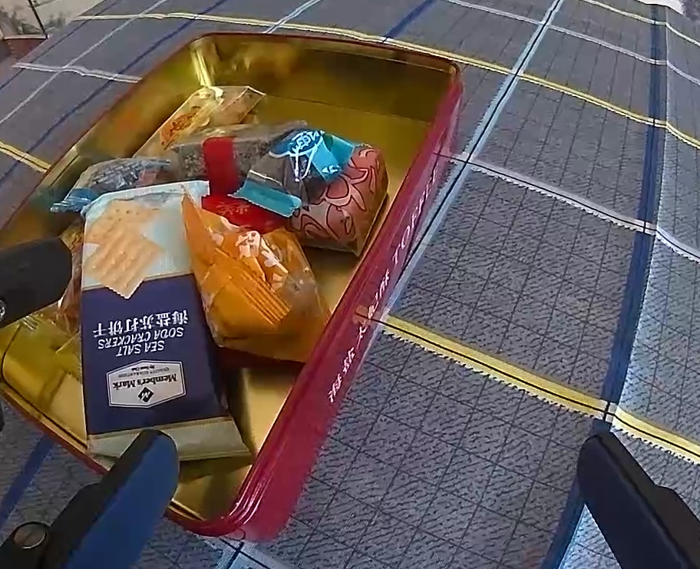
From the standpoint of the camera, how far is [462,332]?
0.192 m

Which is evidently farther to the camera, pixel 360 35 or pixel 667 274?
pixel 360 35

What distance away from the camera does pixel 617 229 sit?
216mm

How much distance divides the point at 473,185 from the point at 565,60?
175 millimetres

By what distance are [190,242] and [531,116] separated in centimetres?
21.9

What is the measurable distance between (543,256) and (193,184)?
0.166 metres

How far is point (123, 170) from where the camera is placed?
21.7 centimetres

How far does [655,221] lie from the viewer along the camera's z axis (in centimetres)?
21.4

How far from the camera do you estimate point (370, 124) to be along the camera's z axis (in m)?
0.269

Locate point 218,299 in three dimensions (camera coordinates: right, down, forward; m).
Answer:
(-0.046, 0.005, 0.161)

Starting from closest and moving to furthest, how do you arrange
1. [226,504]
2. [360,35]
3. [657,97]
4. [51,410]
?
[226,504], [51,410], [657,97], [360,35]

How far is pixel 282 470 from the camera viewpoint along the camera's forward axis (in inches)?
5.21

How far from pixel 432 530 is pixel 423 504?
0.42 inches

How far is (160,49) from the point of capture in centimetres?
36.9

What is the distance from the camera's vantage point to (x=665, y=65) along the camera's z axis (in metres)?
0.309

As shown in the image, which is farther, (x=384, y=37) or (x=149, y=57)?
(x=149, y=57)

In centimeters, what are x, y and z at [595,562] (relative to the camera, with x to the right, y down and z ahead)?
(8.9, 10.1, 13.3)

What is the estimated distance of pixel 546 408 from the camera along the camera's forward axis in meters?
0.170

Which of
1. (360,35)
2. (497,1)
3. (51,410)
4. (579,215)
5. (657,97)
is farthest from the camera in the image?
(497,1)

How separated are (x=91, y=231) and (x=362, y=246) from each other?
12.2 centimetres

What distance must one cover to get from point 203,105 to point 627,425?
28.1cm

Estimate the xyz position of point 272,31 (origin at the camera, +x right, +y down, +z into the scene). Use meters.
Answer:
(-0.069, -0.217, 0.361)

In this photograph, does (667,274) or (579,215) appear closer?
(667,274)
